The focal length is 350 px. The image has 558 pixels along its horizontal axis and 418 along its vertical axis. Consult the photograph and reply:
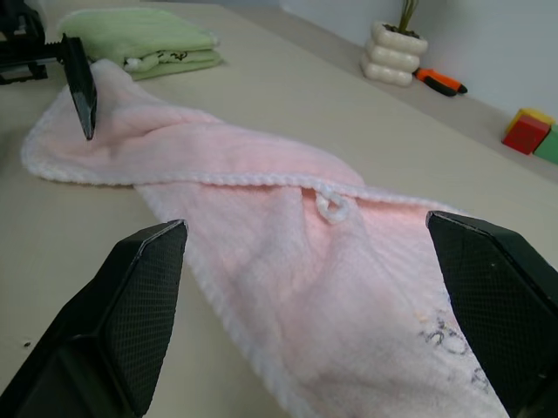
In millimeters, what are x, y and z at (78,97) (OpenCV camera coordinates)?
(-140, -79, 244)

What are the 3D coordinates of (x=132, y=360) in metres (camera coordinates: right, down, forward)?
(-0.027, 0.029, 0.064)

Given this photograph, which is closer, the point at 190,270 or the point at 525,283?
the point at 525,283

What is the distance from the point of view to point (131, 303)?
6.5 cm

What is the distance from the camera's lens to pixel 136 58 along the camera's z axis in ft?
1.27

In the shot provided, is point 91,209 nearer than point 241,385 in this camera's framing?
No

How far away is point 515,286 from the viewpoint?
6.6 centimetres

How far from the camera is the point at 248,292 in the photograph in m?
0.21

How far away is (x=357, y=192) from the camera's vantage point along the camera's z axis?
0.924ft

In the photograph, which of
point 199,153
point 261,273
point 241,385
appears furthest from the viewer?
point 199,153

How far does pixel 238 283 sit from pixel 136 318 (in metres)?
0.15

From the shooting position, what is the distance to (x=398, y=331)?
202 mm

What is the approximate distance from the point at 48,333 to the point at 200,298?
0.15m

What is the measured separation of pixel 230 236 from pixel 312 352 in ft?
0.31

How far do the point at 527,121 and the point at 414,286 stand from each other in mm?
405

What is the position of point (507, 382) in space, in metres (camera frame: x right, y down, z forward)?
(0.046, 0.035, 0.068)

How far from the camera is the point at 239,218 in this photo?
0.26 meters

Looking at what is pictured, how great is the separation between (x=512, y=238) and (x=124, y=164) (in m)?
0.27

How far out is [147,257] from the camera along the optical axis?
74 mm

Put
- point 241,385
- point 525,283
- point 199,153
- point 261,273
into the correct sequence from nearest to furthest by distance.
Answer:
point 525,283 → point 241,385 → point 261,273 → point 199,153

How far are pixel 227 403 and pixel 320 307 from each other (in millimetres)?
74

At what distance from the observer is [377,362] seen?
18.4 cm
